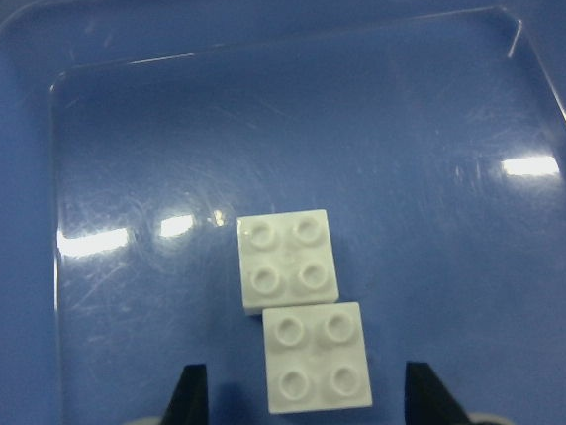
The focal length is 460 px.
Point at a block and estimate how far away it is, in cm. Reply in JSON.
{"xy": [316, 363], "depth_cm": 14.0}
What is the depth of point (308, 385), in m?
0.136
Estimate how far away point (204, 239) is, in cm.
17.7
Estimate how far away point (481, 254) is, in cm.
17.5
